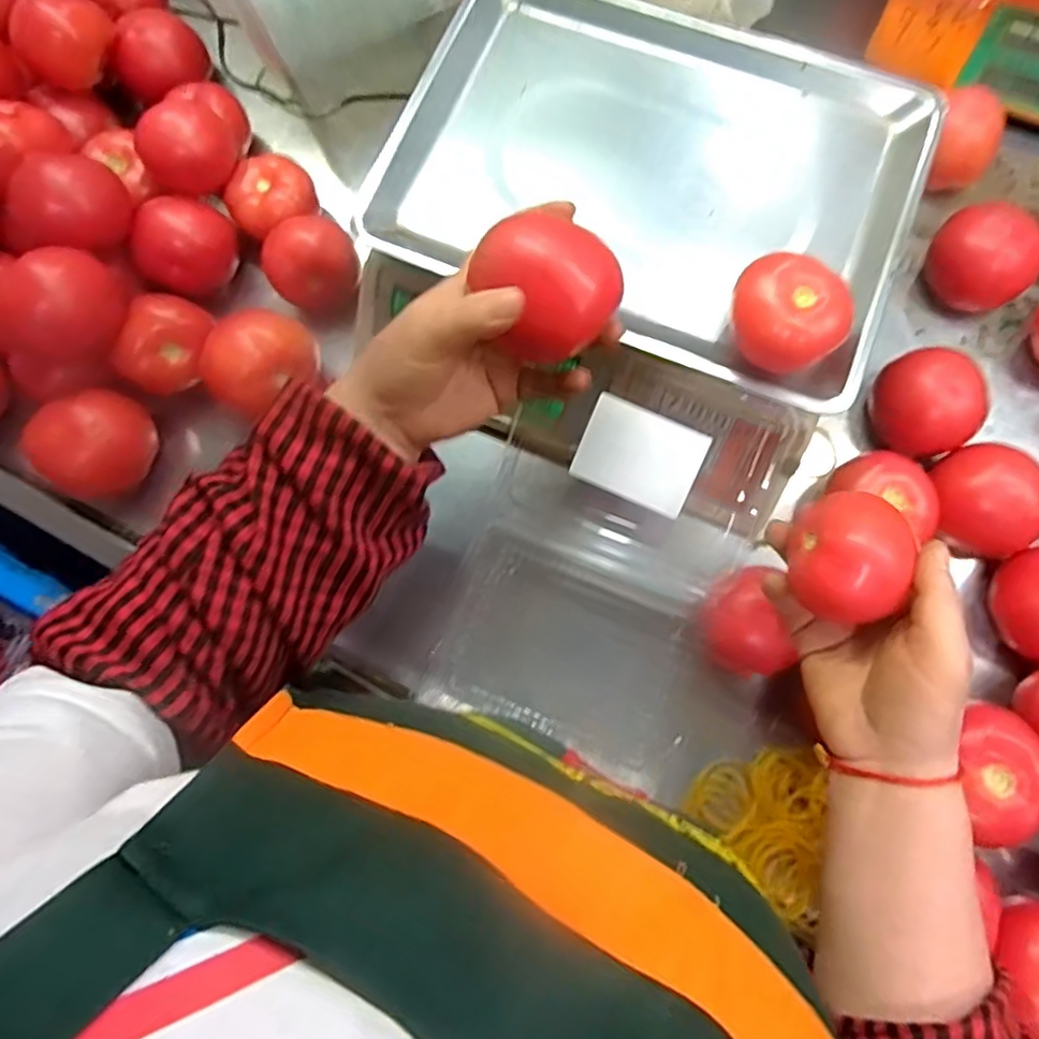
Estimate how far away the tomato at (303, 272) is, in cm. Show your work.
Opposite edges: (314, 213), (314, 318)
Real size ≈ 8.2 cm
Size in pixels = 318 - 213 = 105 px
Focal length ≈ 680 px
Distance from the camera = focal length * real size / size in pixels = 680 * 8.2 / 105 = 53.1 cm
